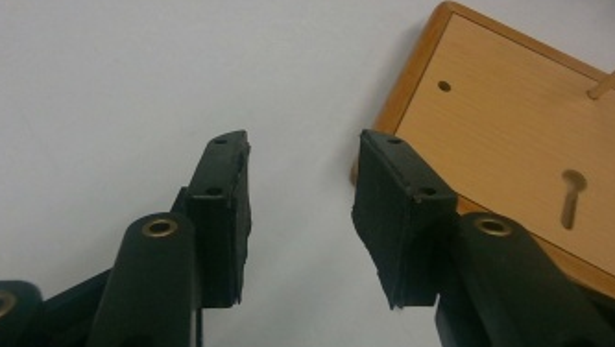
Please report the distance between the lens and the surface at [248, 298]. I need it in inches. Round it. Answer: ~6in.
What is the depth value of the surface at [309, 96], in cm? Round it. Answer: ~20cm.
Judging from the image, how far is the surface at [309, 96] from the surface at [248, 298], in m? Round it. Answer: ~0.10m.
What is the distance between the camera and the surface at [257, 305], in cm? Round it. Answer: ~15cm.
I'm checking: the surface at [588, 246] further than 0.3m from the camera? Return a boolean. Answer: False
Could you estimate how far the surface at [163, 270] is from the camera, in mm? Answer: ~64mm.
